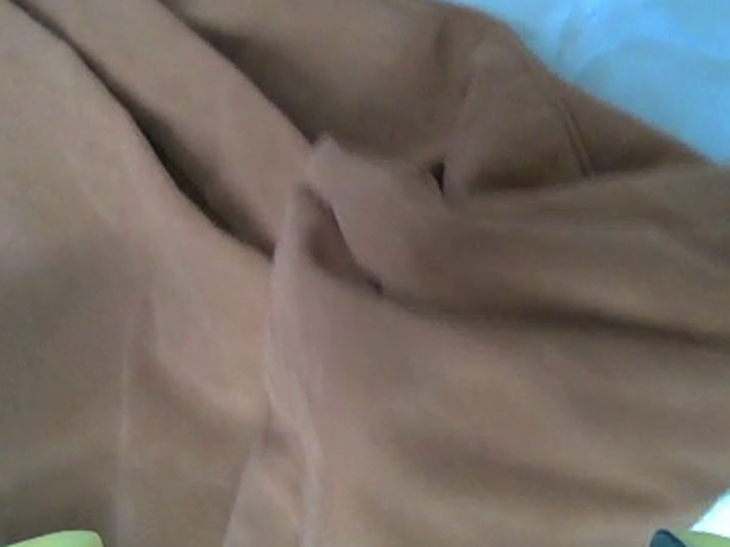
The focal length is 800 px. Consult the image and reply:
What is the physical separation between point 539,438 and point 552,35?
9.5 centimetres

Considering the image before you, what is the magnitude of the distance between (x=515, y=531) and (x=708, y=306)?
0.206 ft

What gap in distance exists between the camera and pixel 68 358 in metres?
0.30

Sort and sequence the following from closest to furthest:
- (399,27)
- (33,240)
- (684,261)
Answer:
(684,261)
(399,27)
(33,240)

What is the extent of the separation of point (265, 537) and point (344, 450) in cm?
7.0

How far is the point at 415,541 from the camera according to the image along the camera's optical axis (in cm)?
17.6

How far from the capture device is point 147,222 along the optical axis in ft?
0.86

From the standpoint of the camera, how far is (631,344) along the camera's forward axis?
0.16 meters

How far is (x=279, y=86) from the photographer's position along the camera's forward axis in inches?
9.07

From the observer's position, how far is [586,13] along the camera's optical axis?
18.6 centimetres

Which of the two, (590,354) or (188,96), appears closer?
(590,354)

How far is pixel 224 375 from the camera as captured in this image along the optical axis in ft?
0.84

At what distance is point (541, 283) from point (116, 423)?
0.609ft

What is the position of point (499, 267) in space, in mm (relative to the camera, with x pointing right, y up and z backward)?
(29, 1, -172)

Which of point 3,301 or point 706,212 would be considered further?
point 3,301

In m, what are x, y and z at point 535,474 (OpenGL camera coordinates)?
(0.036, -0.043, -0.169)

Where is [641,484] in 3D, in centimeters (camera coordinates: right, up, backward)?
(5.9, -4.5, -16.8)

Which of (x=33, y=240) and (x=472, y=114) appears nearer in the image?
(x=472, y=114)

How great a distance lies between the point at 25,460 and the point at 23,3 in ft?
0.57

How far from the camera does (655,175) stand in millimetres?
166

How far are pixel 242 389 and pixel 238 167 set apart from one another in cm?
6.9

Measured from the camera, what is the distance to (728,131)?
17.3cm

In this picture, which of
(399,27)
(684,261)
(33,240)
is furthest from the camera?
(33,240)
